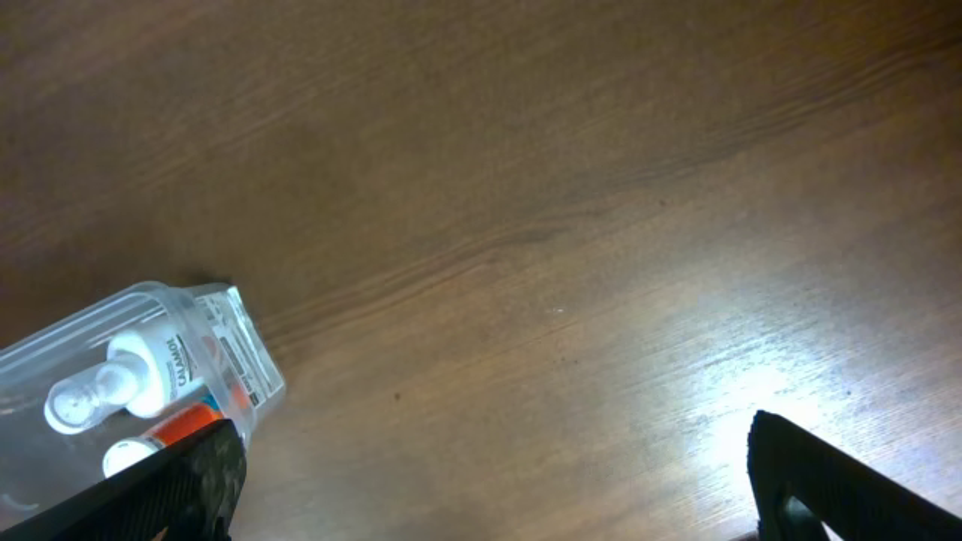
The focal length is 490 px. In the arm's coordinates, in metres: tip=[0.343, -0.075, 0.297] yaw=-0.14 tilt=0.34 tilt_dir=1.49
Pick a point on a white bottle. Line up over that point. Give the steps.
White bottle: pixel (148, 376)
Where the gripper would land: (486, 277)
Gap right in the image: about -0.217 m
Gap up in the image: about -0.055 m
Image right, in the arm's axes = (cos(yaw), sin(yaw)) = (cos(-0.14), sin(-0.14)) = (0.990, -0.140)
Image up, in the arm's axes = (-sin(yaw), cos(yaw)) = (0.140, 0.990)
Move = gap right * image right + gap up * image up = -0.217 * (0.990, -0.140) + (-0.055) * (0.140, 0.990) = (-0.223, -0.024) m
New position = tip + move = (0.343, -0.075) + (-0.223, -0.024) = (0.120, -0.099) m
Distance to move = sqrt((-0.223)^2 + (-0.024)^2) = 0.224 m
Lined up before the move (within 0.02 m)? 0.224 >= 0.02, so no
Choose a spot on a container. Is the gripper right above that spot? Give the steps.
Container: pixel (191, 320)
Where the gripper would land: (486, 277)
Gap right in the image: about -0.196 m
Gap up in the image: about -0.021 m
Image right, in the arm's axes = (cos(yaw), sin(yaw)) = (cos(-0.14), sin(-0.14)) = (0.990, -0.140)
Image up, in the arm's axes = (-sin(yaw), cos(yaw)) = (0.140, 0.990)
Move = gap right * image right + gap up * image up = -0.196 * (0.990, -0.140) + (-0.021) * (0.140, 0.990) = (-0.197, 0.007) m
New position = tip + move = (0.343, -0.075) + (-0.197, 0.007) = (0.146, -0.068) m
Distance to move = sqrt((-0.197)^2 + 0.007^2) = 0.197 m
Lined up (within 0.02 m)? 0.197 >= 0.02, so no
